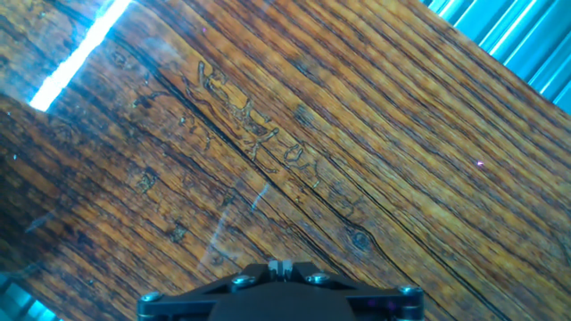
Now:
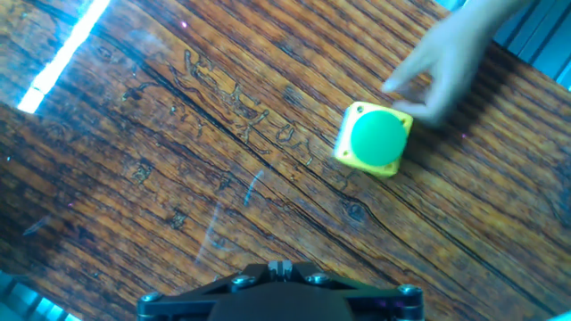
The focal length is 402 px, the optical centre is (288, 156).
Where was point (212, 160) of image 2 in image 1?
[217, 175]
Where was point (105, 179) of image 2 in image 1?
[109, 186]
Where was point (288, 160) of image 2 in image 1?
[295, 181]
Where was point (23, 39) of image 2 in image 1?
[39, 39]
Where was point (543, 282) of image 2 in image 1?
out of view
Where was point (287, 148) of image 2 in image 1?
[295, 169]
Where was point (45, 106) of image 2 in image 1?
[55, 107]
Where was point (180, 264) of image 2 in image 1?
[176, 279]
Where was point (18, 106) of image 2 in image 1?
[29, 105]
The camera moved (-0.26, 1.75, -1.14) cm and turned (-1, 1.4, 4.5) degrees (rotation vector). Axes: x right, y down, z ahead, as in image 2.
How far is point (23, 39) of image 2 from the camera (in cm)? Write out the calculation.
In image 1: (39, 39)
Lens distortion: small
Without the rotation = (39, 39) rotated by (1, -1.4, -4.5) degrees = (15, 50)
Shift in y = 50 − 39 = 11 px
Pixels from centre = 50 − 156 = -106 px
Depth = (focal length × move down − pixels from centre × move ahead) ÷ shift = (402 × 1.75 − (-106) × (-1.14)) ÷ 11 = (703.5 − 120.84) ÷ 11 = 582.66 ÷ 11 = 53.0 cm
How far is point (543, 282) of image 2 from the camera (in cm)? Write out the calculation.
In image 1: out of view, so can't triangulate
Depth ≈ 53.3 cm
